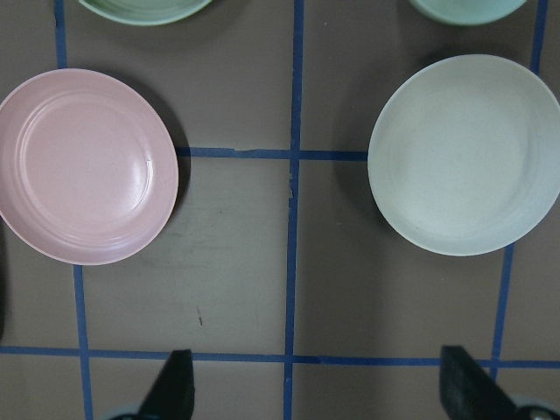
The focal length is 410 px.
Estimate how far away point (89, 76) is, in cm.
40.5
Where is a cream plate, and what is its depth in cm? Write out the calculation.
Pixel: (464, 153)
Edges: (463, 55), (463, 255)
Span in the image = 255 - 55 = 200 px
Real span ≈ 20.0 cm
Depth = focal length * real span / span in the image = 410 * 20.0 / 200 = 41.0 cm
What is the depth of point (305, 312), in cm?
47.1
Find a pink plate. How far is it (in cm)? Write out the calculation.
Pixel: (86, 166)
Edges: (89, 70), (89, 265)
Span in the image = 265 - 70 = 195 px
Real span ≈ 20.3 cm
Depth = focal length * real span / span in the image = 410 * 20.3 / 195 = 42.7 cm
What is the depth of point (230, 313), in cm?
47.3
